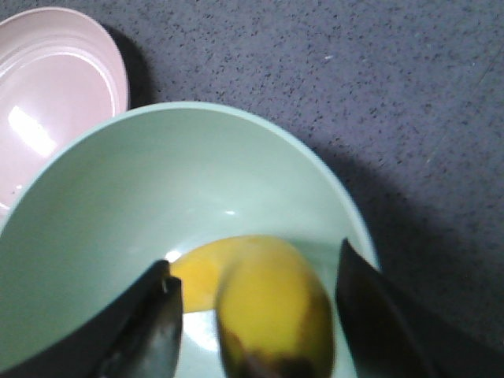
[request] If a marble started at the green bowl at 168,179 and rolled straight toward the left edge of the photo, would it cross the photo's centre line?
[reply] no
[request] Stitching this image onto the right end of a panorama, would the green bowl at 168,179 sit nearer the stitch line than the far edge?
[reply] yes
